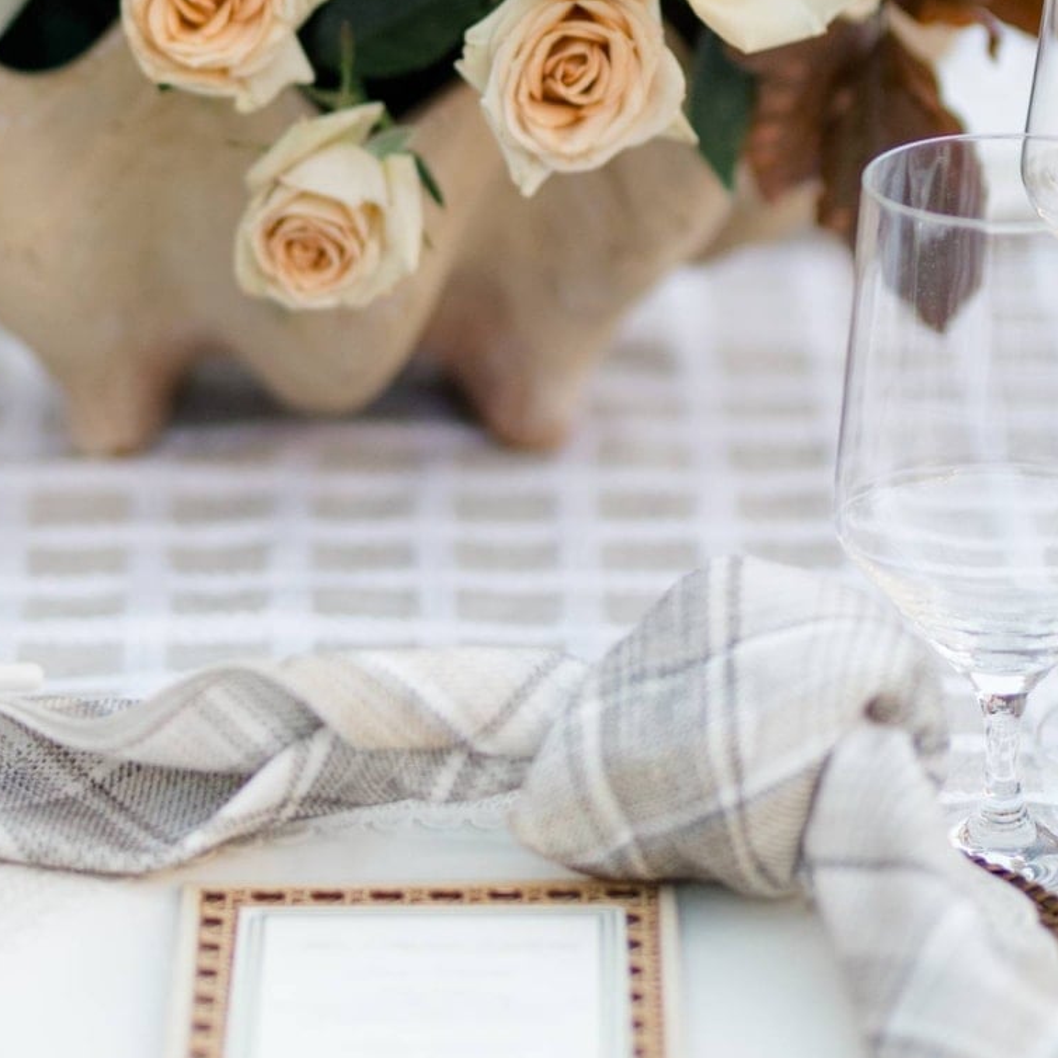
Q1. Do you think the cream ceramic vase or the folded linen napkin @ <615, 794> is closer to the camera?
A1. the folded linen napkin

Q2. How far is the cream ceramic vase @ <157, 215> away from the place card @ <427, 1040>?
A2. 0.39 m

